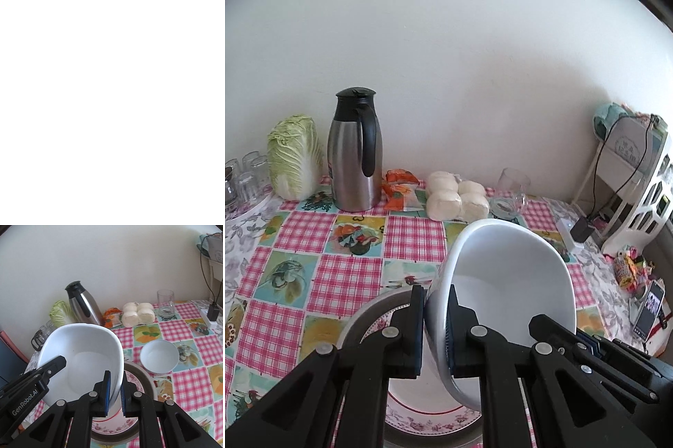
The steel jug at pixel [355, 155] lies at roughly 37.8 centimeters from the camera.
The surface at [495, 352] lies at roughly 6.4 centimeters from the camera.
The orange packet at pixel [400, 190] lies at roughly 48.2 centimeters from the camera.
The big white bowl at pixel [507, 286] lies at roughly 16.0 centimeters from the camera.
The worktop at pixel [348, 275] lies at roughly 33.4 centimeters from the camera.
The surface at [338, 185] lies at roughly 41.5 centimeters from the camera.
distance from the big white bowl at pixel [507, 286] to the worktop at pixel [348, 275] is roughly 28.6 centimeters
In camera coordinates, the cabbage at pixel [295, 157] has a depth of 34.9 centimeters.
